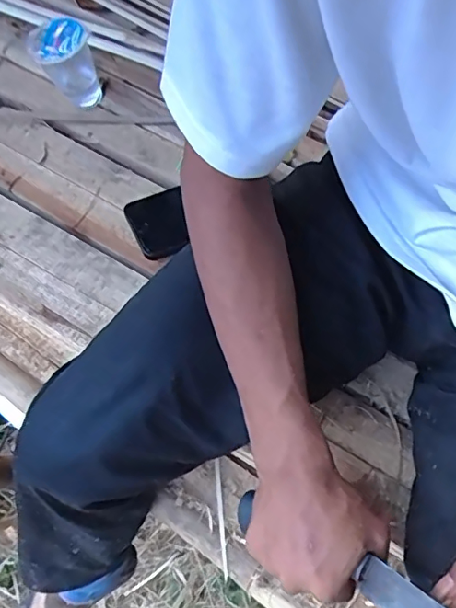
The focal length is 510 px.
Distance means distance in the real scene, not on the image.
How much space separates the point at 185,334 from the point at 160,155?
1.024ft

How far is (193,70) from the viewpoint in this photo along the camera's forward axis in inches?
12.29

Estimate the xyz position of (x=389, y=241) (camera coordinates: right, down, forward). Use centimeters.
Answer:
(13.3, -5.1, 42.1)

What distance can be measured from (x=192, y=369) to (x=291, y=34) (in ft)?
0.823

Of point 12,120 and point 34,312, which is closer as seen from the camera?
point 34,312

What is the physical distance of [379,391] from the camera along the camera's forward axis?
50.5cm

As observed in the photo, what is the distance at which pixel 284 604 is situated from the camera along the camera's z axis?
0.507 meters

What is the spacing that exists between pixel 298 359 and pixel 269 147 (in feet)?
0.502

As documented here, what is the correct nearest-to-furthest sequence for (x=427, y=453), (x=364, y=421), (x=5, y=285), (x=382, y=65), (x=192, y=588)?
(x=382, y=65) < (x=427, y=453) < (x=364, y=421) < (x=5, y=285) < (x=192, y=588)

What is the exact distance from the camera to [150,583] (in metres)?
1.032

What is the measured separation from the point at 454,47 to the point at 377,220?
7.45 inches

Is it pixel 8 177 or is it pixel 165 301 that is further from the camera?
pixel 8 177

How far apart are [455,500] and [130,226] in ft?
1.386

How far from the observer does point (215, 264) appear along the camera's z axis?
1.254 ft

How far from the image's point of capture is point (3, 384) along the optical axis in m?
0.653

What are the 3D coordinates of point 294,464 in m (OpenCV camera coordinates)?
(0.048, 0.116, 0.369)

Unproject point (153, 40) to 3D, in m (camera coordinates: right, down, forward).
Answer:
(-0.103, -0.366, 0.722)

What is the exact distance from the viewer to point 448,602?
0.333 meters

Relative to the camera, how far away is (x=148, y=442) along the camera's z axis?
1.384 ft

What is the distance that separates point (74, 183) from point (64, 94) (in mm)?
125

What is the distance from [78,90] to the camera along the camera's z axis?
2.191ft

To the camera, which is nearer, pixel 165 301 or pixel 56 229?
pixel 165 301

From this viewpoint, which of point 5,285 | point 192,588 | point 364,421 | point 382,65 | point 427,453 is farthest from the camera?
point 192,588
